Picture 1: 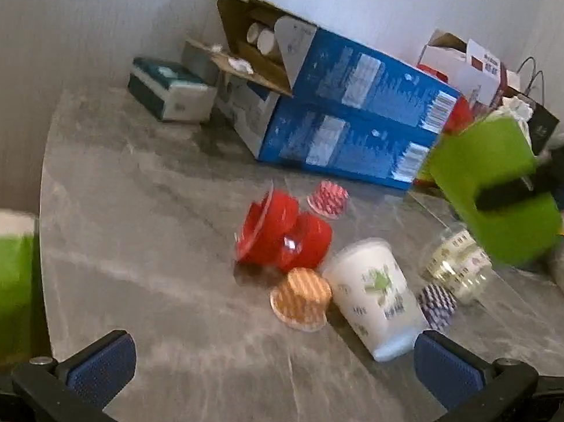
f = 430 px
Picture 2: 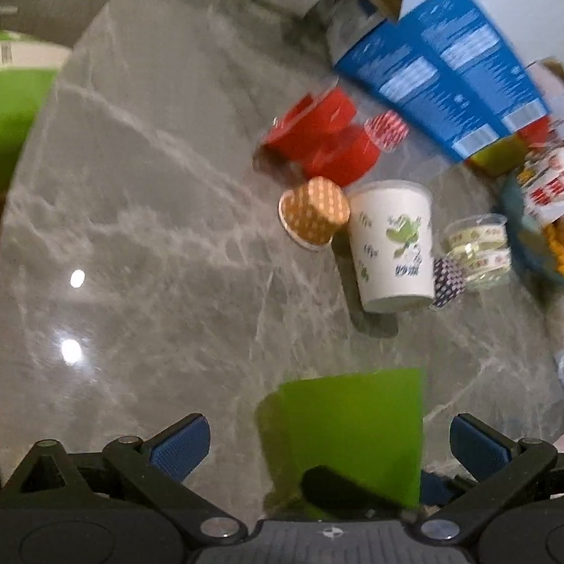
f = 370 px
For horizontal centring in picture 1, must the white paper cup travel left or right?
left
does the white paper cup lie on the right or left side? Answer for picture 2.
right
